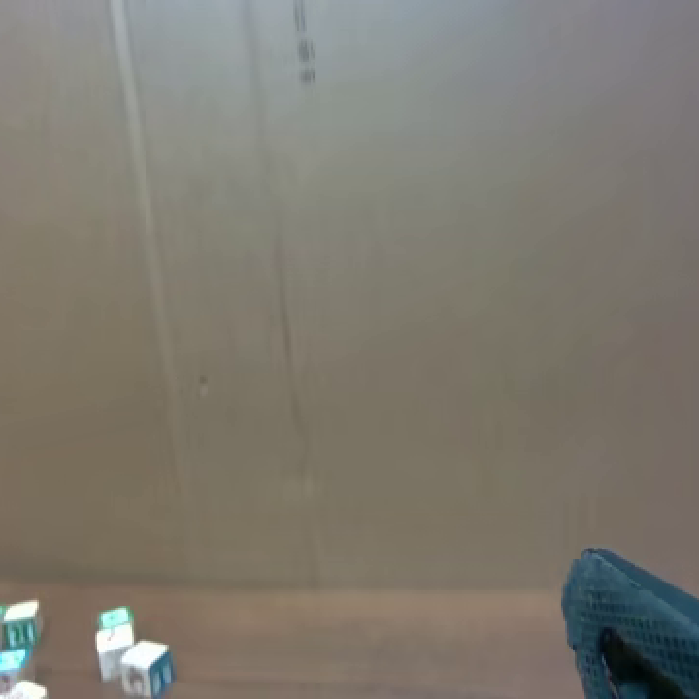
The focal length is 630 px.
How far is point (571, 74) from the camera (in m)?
0.54
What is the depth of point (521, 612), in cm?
56.2
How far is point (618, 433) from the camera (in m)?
0.56
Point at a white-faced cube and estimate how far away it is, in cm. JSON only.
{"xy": [146, 666], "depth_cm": 50.4}
